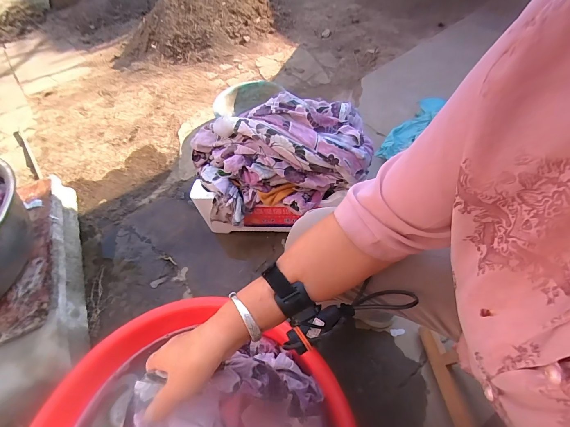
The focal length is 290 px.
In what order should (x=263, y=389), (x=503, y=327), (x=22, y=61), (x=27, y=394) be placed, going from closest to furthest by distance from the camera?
(x=503, y=327) → (x=263, y=389) → (x=27, y=394) → (x=22, y=61)

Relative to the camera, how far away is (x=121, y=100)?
1.54 m

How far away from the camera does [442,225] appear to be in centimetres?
29.6

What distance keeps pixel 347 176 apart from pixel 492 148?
0.54m

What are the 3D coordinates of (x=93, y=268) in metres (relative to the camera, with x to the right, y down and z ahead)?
(-0.639, 0.184, 0.971)

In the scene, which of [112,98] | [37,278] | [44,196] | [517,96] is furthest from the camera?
[112,98]

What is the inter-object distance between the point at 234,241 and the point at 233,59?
1.13 m

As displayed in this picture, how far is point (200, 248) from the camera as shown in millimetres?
974

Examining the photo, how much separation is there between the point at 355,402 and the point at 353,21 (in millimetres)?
1846

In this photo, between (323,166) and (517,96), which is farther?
(323,166)

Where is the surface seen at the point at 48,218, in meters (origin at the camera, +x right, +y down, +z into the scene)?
(-0.764, 0.015, 0.938)

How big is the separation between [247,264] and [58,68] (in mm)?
1806

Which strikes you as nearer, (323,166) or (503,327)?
(503,327)

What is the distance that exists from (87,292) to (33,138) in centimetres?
97.9

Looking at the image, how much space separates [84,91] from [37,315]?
1363 millimetres

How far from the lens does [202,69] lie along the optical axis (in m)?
1.62

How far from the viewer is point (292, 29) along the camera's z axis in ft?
5.67

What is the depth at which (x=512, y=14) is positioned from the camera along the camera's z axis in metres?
1.41

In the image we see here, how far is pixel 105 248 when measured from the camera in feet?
3.36

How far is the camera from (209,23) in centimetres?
163.6

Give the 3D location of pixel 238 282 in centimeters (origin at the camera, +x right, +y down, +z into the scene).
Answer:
(-14.1, 20.8, 88.2)

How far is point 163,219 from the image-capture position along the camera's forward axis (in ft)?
3.51

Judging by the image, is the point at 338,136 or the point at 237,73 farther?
the point at 237,73
